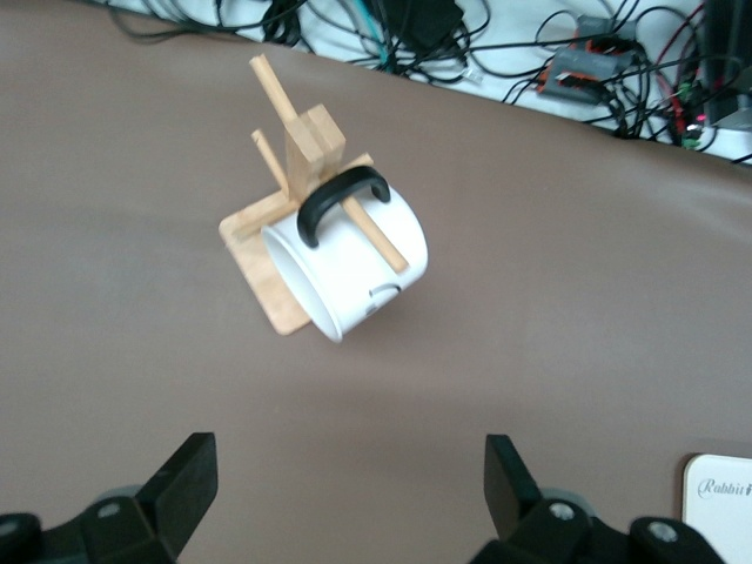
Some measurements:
How should the TCP move, along its own three axes, to reach the mug? Answer in a sentence. Move 0.018 metres left, 0.060 metres up and 0.131 metres forward.
Approach-axis distance from fingertips to the black handle, please. Answer in a sentence. I'd say 0.116 metres.
Determine the vertical component, in the gripper camera image, of the black handle's offset from the gripper's pointing line. Tell me briefly. 0.118 metres up.
